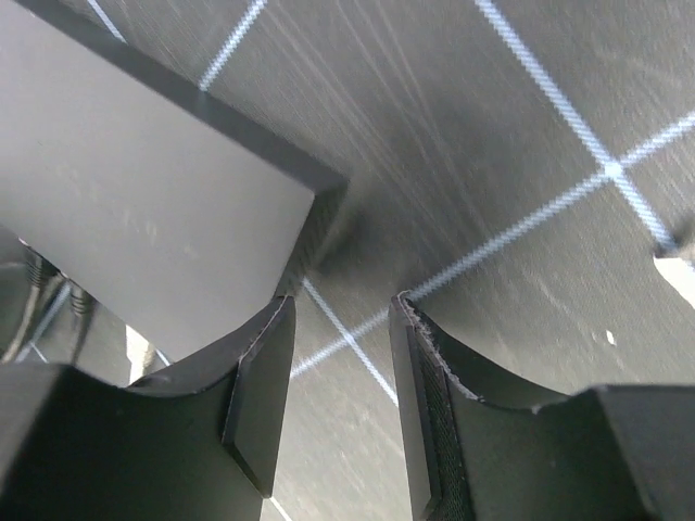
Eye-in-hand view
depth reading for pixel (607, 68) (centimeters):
10.7
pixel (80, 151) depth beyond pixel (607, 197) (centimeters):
4.7
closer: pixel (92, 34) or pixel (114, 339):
pixel (92, 34)
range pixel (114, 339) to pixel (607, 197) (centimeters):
24.1
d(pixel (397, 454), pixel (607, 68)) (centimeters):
15.3
